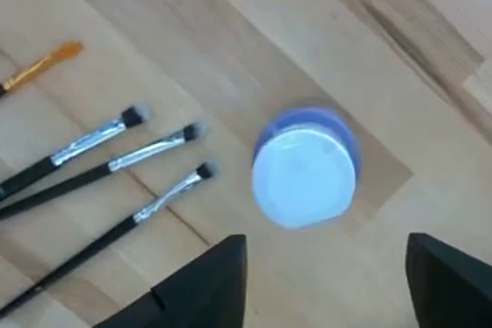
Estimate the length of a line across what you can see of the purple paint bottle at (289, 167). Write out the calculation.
Actual span: about 2.7 cm
Edge pixels: (252, 167), (359, 167)
Apparent span = 359 - 252 = 107 px
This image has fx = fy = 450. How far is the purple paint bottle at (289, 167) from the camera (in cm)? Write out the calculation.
Depth = focal length * actual span / apparent span = 450 * 2.7 / 107 = 11.4 cm
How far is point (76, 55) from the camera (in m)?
0.209
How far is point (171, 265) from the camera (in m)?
0.231
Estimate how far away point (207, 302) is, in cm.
7.1
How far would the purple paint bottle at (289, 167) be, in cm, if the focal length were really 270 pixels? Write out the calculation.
Depth = focal length * actual span / apparent span = 270 * 2.7 / 107 = 6.8 cm
